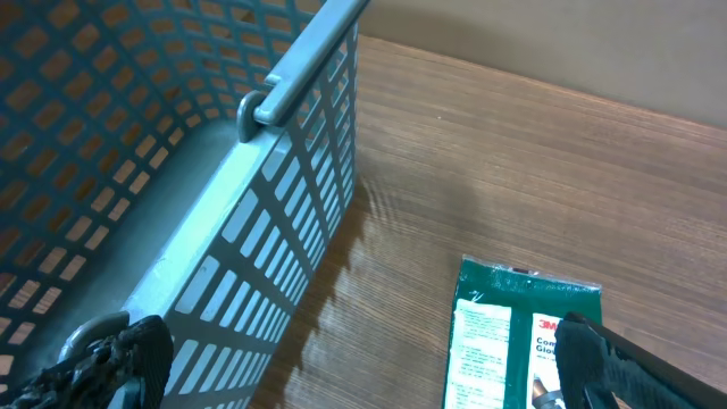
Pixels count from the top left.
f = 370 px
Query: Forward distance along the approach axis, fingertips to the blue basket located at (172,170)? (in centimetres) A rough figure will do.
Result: About 35 cm, forward only.
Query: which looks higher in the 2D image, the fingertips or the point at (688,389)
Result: In the 2D image, the fingertips appear higher than the point at (688,389).
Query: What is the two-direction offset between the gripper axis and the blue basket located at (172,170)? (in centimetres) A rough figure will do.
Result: You'd move 24 cm to the left and 9 cm down.
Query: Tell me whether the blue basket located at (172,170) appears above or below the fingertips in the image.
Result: The blue basket located at (172,170) appears above the fingertips in the image.
